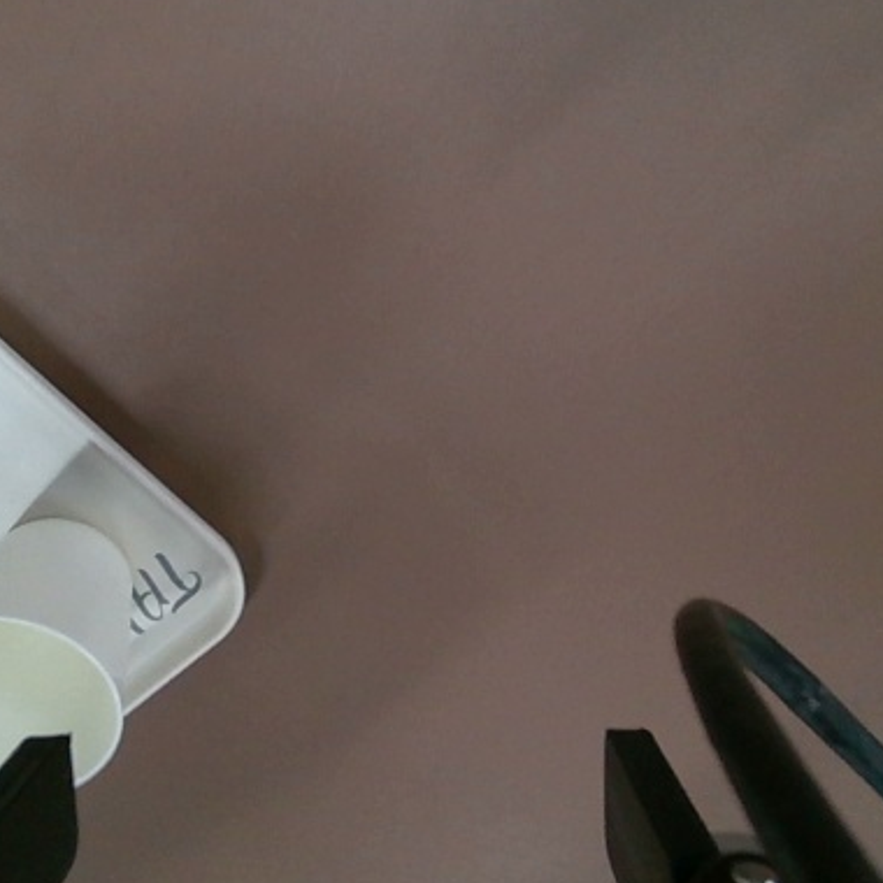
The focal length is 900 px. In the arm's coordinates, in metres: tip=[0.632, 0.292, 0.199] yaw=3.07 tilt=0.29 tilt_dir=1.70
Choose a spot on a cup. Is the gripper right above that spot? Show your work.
Cup: at (17, 656)
Going straight down, the gripper lands at: (332, 371)
Offset right in the image: about -0.113 m
Offset up in the image: about -0.077 m
Image right, in the arm's axes = (cos(yaw), sin(yaw)) = (cos(3.07), sin(3.07)) = (-0.997, 0.072)
Image up, in the arm's axes = (-sin(yaw), cos(yaw)) = (-0.072, -0.997)
Move = offset right * image right + offset up * image up = -0.113 * (-0.997, 0.072) + (-0.077) * (-0.072, -0.997) = (0.118, 0.069) m
Target = tip + move = (0.632, 0.292) + (0.118, 0.069) = (0.750, 0.361) m
Length of the move = sqrt(0.118^2 + 0.069^2) = 0.137 m
Lined up (within 0.02 m)? 0.137 >= 0.02, so no
